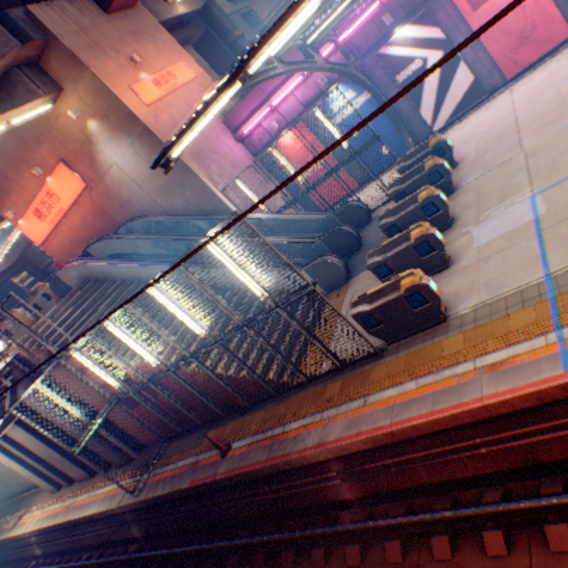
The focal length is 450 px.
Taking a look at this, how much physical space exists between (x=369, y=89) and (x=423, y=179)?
582 cm

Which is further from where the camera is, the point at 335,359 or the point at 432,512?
the point at 335,359

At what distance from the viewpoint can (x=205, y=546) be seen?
1263cm

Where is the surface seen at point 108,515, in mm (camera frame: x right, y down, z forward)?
(-6346, 8447, 18036)

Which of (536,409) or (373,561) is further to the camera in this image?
(373,561)

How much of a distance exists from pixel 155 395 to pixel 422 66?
53.9ft

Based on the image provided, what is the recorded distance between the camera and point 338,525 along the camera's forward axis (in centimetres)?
951

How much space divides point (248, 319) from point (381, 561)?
585 centimetres

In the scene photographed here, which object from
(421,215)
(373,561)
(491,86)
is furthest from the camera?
(491,86)

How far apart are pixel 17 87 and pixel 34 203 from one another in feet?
25.7

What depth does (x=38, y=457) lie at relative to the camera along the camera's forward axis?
22491mm

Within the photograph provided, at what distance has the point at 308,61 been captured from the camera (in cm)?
1452

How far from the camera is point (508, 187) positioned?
11744 mm

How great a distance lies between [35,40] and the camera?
58.3 ft

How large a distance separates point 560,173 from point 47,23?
19424 millimetres

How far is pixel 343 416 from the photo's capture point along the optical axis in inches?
408

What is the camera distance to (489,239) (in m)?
10.7

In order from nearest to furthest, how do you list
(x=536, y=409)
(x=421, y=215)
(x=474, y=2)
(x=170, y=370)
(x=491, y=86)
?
1. (x=536, y=409)
2. (x=421, y=215)
3. (x=170, y=370)
4. (x=474, y=2)
5. (x=491, y=86)

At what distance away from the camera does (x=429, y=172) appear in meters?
13.9

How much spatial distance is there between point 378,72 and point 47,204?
18087 mm

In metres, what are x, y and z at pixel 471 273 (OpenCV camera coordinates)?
(4.48, -0.28, 10.31)

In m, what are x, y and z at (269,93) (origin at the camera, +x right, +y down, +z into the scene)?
(-0.62, -9.15, 20.91)

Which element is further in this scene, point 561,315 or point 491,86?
point 491,86
